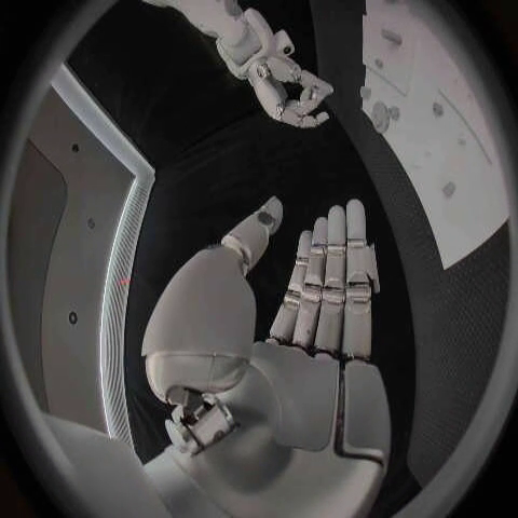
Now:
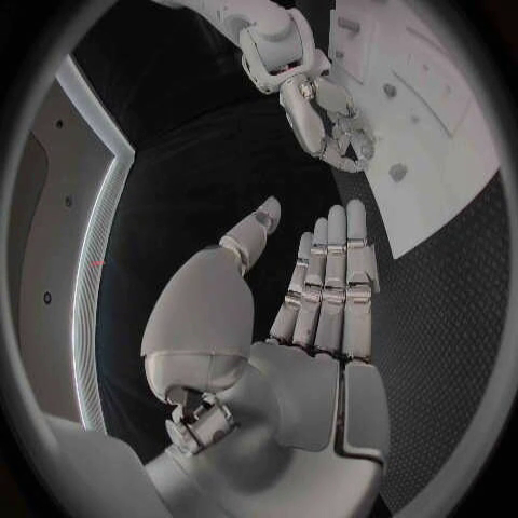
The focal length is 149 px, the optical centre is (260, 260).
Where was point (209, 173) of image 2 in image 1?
[233, 186]
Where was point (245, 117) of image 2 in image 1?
[263, 126]
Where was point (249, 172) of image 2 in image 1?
[275, 182]
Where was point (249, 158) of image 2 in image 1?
[273, 167]
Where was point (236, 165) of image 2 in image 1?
[260, 176]
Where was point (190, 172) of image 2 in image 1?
[213, 186]
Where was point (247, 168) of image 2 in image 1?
[272, 179]
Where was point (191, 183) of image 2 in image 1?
[215, 198]
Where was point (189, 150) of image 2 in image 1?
[209, 165]
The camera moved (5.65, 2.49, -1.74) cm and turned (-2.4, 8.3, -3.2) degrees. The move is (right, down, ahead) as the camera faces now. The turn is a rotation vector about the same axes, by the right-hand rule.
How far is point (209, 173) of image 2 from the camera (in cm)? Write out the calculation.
Match in image 1: (233, 186)
Lens distortion: too large to triangulate
Depth ~ 98.8 cm
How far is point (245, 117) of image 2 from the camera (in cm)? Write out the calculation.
Match in image 1: (263, 126)
Lens distortion: too large to triangulate
Depth ~ 102.5 cm
